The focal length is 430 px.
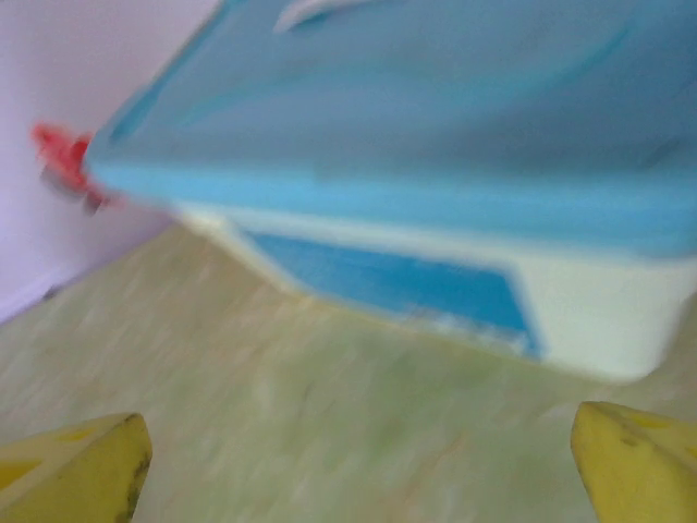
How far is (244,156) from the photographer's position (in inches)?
6.15

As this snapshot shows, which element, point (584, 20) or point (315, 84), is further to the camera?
point (315, 84)

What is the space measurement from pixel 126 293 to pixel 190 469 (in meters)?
0.266

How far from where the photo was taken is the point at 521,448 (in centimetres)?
22.5

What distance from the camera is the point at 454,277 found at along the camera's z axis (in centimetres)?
17.8

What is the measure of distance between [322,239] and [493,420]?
142mm

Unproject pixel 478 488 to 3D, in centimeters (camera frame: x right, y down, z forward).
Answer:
(6.8, 12.0, 22.4)

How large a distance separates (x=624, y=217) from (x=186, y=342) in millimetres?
393

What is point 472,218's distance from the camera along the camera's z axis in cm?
10.0

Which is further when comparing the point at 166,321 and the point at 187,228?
the point at 187,228

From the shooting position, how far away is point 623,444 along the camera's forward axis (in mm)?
77

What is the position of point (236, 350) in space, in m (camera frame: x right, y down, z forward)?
(-0.099, 0.076, 0.365)

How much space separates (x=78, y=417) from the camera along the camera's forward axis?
1.361 ft

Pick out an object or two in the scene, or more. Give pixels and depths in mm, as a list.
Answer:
- blue-lidded box (436, 163): 104 mm

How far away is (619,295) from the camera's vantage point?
136mm

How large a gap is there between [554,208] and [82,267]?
0.649 meters

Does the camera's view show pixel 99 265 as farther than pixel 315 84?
Yes

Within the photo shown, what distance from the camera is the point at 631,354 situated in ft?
0.596
